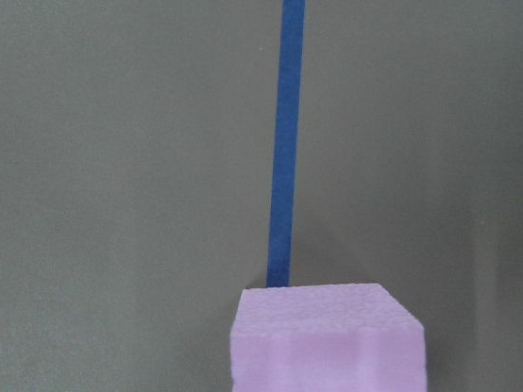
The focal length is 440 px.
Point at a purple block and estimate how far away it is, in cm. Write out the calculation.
Position in the image: (345, 337)
Edges: (231, 337), (423, 337)
Span in the image = 423 − 231 = 192 px
Actual span ≈ 5.9 cm
Distance from the camera = focal length × actual span / span in the image = 440 × 5.9 / 192 = 13.5 cm
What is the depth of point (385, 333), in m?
0.134
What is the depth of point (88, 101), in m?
0.196
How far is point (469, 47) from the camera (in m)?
0.203
